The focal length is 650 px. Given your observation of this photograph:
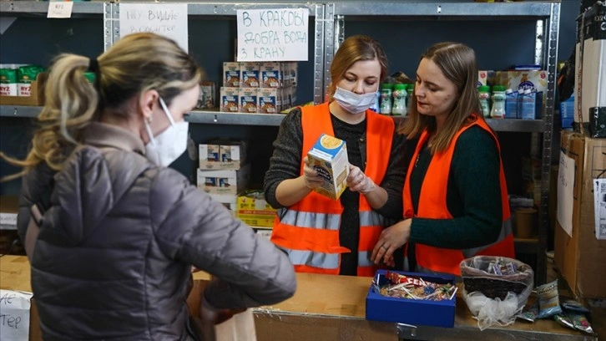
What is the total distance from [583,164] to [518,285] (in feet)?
1.35

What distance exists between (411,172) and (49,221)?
1.40 metres

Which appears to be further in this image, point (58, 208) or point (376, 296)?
point (376, 296)

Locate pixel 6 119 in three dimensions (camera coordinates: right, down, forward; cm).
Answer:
(-173, -29, 379)

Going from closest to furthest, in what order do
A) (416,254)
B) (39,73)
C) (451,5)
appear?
(416,254), (451,5), (39,73)

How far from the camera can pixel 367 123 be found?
7.68 feet

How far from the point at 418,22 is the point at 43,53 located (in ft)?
6.85

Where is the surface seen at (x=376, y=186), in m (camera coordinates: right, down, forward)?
(0.25, 0.06, 2.22)

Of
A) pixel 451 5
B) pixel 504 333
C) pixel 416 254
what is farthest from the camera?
pixel 451 5

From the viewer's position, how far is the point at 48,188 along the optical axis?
3.99 feet

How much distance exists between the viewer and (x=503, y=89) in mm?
2734

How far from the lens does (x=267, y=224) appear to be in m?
3.05

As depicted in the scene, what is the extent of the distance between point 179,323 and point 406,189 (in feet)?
3.85

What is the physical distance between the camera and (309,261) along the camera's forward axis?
7.49ft

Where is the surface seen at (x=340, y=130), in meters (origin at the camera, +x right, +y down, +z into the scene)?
(0.13, -0.14, 2.32)

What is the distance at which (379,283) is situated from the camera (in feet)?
6.41

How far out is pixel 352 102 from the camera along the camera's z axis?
88.6 inches

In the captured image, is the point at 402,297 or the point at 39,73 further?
the point at 39,73

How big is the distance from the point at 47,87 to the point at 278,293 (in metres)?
0.58

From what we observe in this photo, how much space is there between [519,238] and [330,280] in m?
1.16

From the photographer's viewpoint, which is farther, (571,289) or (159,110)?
(571,289)

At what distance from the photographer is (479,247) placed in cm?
218

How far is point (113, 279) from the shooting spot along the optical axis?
1.16 meters
